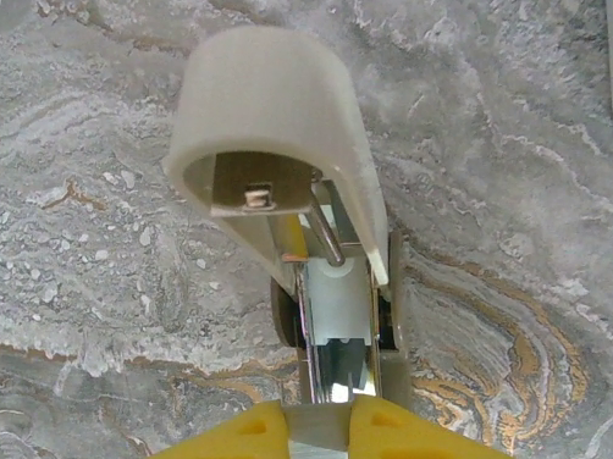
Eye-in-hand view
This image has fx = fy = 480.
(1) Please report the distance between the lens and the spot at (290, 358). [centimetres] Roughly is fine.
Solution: 13 cm.
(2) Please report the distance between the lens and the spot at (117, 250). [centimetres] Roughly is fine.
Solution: 14 cm.
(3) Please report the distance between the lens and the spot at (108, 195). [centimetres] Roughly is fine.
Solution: 14 cm.
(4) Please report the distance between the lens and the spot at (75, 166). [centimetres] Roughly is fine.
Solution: 14 cm.
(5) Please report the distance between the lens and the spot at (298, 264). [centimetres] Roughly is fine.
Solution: 10 cm.
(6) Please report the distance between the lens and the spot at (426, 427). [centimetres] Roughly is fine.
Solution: 8 cm.
